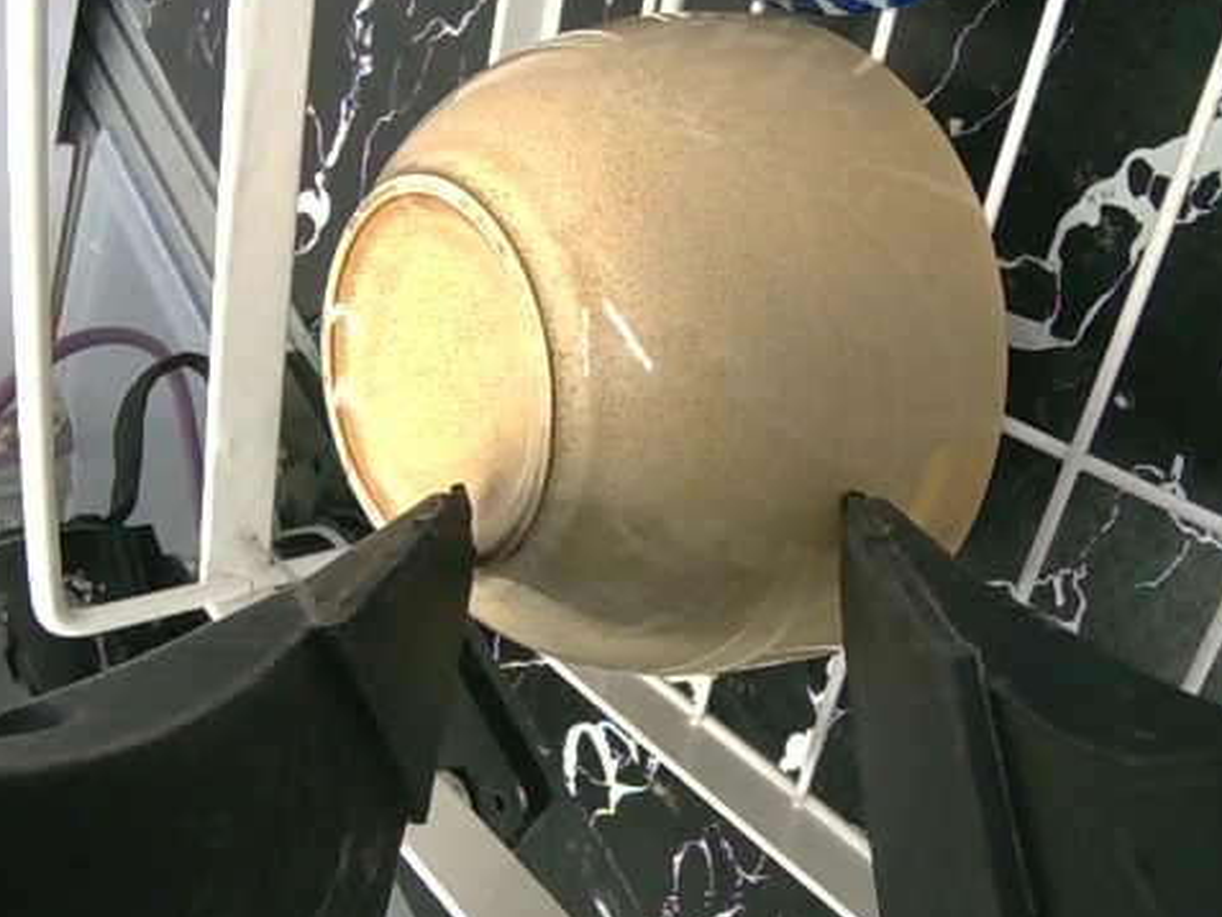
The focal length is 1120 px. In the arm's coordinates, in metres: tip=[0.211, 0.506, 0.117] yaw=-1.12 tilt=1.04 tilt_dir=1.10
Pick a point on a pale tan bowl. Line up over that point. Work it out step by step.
Pale tan bowl: pixel (662, 336)
Going straight down, the gripper lands at: (647, 519)
Gap right in the picture ~ 0.005 m
Gap up in the picture ~ 0.025 m
Picture right, in the arm's axes = (cos(yaw), sin(yaw)) = (cos(-1.12), sin(-1.12)) = (0.436, -0.900)
Picture up, in the arm's axes = (-sin(yaw), cos(yaw)) = (0.900, 0.436)
Move = gap right * picture right + gap up * picture up = 0.005 * (0.436, -0.900) + 0.025 * (0.900, 0.436) = (0.025, 0.006) m
Goal = tip + move = (0.211, 0.506) + (0.025, 0.006) = (0.236, 0.512) m
Length of the move = sqrt(0.025**2 + 0.006**2) = 0.026 m
Lined up before the move (within 0.02 m)? 0.026 >= 0.02, so no
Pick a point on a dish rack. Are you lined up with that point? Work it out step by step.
Dish rack: pixel (731, 772)
Going straight down, the gripper lands at: (647, 519)
Gap right in the picture ~ -0.030 m (measured in the arm's xy plane; from this camera angle, the point appears right of the landing spot)
Gap up in the picture ~ -0.061 m
Picture right, in the arm's axes = (cos(yaw), sin(yaw)) = (cos(-1.12), sin(-1.12)) = (0.436, -0.900)
Picture up, in the arm's axes = (-sin(yaw), cos(yaw)) = (0.900, 0.436)
Move = gap right * picture right + gap up * picture up = -0.030 * (0.436, -0.900) + (-0.061) * (0.900, 0.436) = (-0.068, 0.000) m
Goal = tip + move = (0.211, 0.506) + (-0.068, 0.000) = (0.143, 0.506) m
Length of the move = sqrt((-0.068)**2 + 0.000**2) = 0.068 m
Lined up (within 0.02 m)? 0.068 >= 0.02, so no
